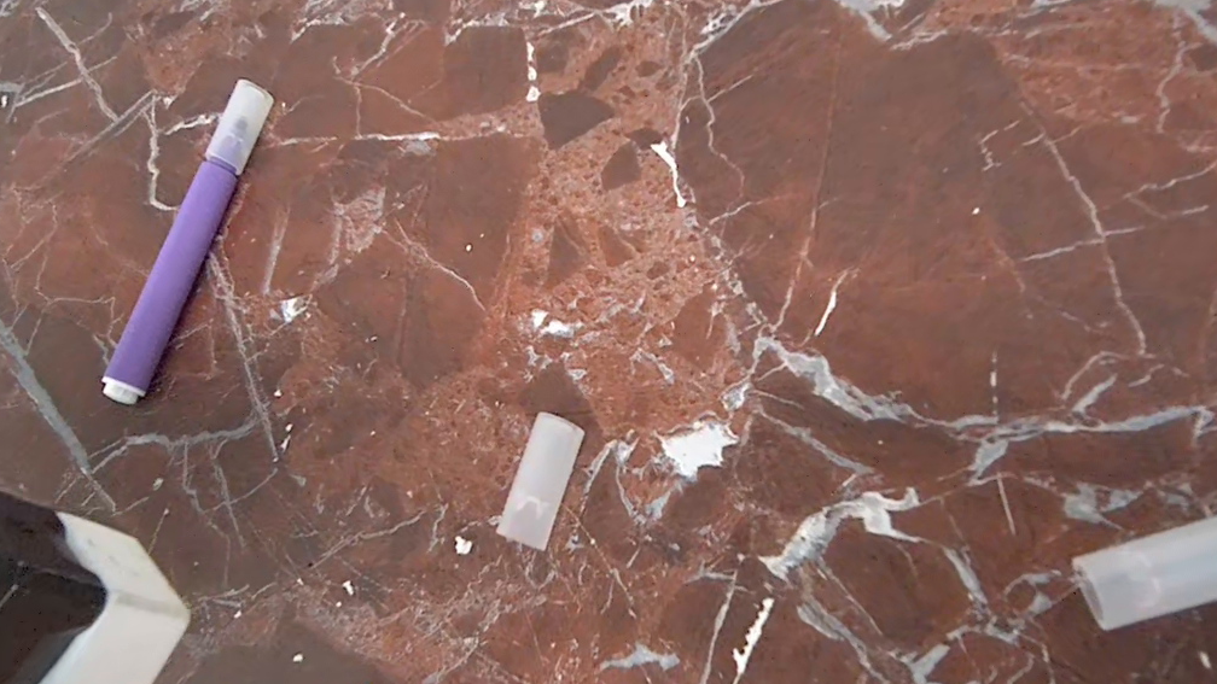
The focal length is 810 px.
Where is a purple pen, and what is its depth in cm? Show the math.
Location: (185, 249)
Edge pixels: (117, 402), (256, 86)
Size in pixels = √((256 − 117)² + (402 − 86)²) = 345 px
True size ≈ 13.7 cm
Distance from the camera = focal length × true size ÷ size in pixels = 810 × 13.7 ÷ 345 = 32.2 cm
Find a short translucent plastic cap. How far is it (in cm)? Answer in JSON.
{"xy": [1206, 561], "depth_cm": 17.2}
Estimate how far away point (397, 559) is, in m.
0.258
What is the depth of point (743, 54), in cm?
27.7
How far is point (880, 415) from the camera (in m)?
0.219
